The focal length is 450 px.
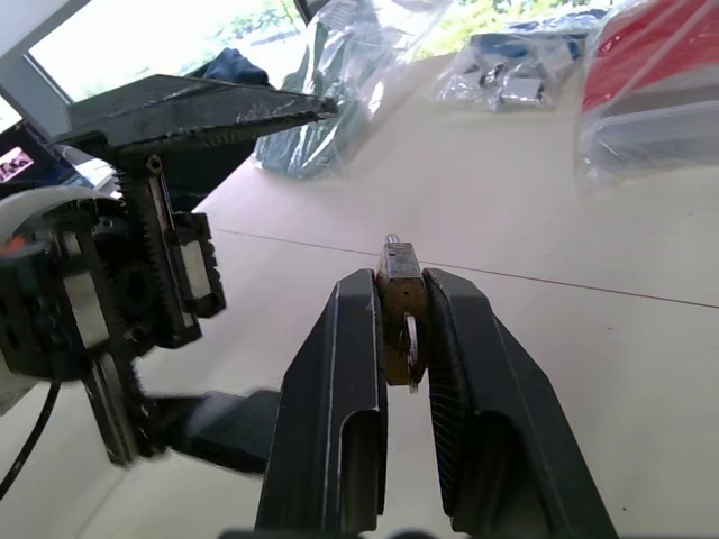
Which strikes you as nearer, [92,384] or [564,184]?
[92,384]

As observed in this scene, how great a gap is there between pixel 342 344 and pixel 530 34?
47.4 cm

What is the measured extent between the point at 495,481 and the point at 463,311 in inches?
1.05

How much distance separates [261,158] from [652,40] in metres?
0.431

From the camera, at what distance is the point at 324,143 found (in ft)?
1.642

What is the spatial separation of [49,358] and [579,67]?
46.9 cm

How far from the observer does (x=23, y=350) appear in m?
0.115

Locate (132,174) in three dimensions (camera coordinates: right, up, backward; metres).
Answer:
(-0.066, 0.029, -0.131)

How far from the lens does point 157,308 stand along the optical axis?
0.140 metres

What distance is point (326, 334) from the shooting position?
0.074 meters

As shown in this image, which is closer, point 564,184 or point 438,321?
point 438,321

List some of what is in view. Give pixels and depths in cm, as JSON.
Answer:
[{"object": "brass padlock", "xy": [398, 308], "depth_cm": 8.7}]

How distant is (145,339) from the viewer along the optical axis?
0.140m

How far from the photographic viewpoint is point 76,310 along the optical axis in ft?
0.384

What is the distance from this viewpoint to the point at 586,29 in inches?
16.58

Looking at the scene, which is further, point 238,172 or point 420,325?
point 238,172

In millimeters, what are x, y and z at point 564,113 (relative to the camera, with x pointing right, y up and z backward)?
(184, 138, -384)

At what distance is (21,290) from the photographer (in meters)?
0.110
